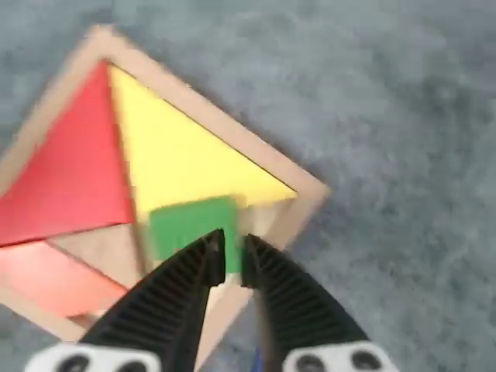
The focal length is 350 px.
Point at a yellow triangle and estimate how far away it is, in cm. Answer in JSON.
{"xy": [180, 163], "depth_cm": 14.7}
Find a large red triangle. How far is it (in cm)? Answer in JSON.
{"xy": [71, 187], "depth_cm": 14.4}
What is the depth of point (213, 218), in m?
0.148
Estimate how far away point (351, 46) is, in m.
0.158
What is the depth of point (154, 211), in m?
0.148
